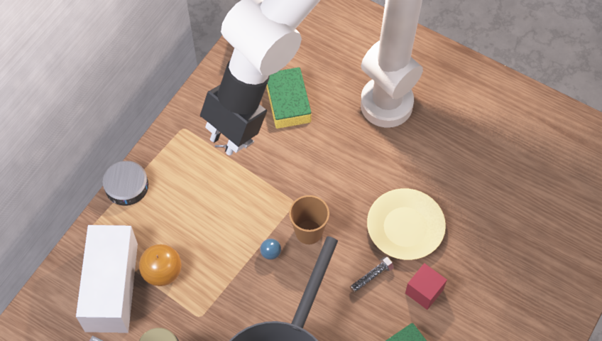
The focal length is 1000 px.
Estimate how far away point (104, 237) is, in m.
1.812
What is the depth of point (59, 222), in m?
2.601
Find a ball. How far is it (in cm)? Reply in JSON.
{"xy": [270, 249], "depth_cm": 185.1}
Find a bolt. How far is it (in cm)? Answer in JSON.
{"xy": [373, 273], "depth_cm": 184.8}
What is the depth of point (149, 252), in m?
1.817
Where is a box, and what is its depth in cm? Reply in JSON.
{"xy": [107, 279], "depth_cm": 177.4}
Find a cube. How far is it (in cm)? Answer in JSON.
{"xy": [425, 286], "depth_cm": 180.2}
